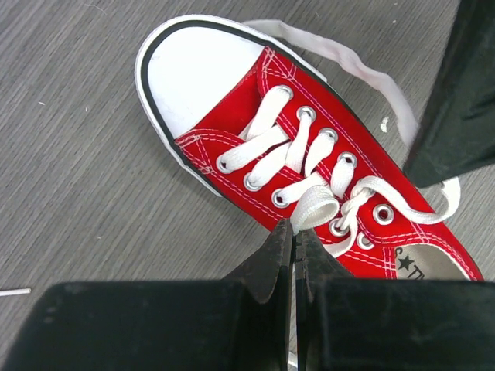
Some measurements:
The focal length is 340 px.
[request] Tell me how far the end effector's fingertips are from the red canvas sneaker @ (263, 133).
[reply] The red canvas sneaker is 1.9 in away.
